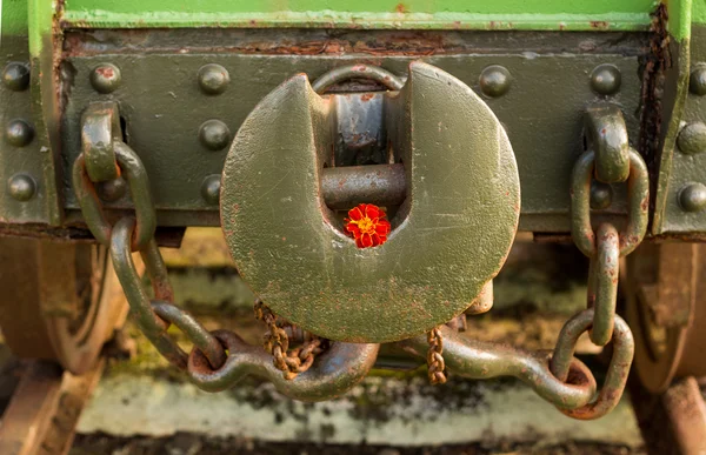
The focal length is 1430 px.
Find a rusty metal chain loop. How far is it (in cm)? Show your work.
Position in the image: (606, 235)
Edges: (599, 343), (611, 155)
Size in the image = sqrt((611 - 599)^2 + (343 - 155)^2) = 188 px
Physical size ≈ 18.7 cm
Distance = focal length * physical size / size in the image = 1430 * 18.7 / 188 = 142.2 cm
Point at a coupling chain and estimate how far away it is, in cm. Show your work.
Position in the image: (282, 345)
Edges: (254, 306), (308, 368)
Size in the image = sqrt((308 - 254)^2 + (368 - 306)^2) = 82 px
Physical size ≈ 8.1 cm
Distance = focal length * physical size / size in the image = 1430 * 8.1 / 82 = 141.3 cm
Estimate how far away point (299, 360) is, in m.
1.42
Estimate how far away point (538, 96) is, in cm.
144.0
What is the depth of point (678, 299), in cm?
186.2
